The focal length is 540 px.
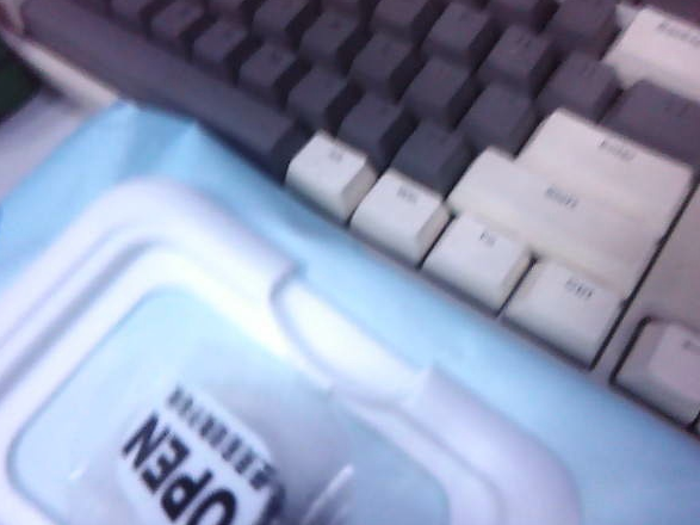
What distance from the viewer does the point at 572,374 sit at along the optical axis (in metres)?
0.120

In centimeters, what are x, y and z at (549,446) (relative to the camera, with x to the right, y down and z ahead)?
(4.0, 3.7, 11.0)

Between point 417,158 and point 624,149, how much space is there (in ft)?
0.172

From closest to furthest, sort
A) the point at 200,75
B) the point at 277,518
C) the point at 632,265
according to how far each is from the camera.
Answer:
1. the point at 277,518
2. the point at 632,265
3. the point at 200,75

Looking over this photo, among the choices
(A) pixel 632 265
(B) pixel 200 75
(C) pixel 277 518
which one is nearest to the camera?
(C) pixel 277 518

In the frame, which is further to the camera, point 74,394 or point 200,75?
point 200,75

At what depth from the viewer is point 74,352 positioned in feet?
0.386

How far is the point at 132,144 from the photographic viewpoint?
0.146 metres

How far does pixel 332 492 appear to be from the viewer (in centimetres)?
10.6

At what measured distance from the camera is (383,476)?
108mm

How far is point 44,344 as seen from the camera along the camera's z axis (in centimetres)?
11.7

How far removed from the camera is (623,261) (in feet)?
0.433

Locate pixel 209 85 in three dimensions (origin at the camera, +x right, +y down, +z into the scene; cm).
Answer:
(-4.5, -5.6, 17.1)

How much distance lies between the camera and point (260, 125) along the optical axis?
15.7cm

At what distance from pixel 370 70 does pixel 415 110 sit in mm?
19

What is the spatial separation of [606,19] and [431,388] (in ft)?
0.394

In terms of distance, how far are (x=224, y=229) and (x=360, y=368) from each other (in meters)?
0.044

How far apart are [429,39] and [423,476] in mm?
123

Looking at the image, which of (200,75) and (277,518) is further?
(200,75)

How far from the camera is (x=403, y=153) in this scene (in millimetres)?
149

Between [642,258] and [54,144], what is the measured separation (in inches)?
7.87

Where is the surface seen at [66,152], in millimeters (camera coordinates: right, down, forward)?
(-78, -30, 149)

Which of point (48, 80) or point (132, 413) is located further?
point (48, 80)
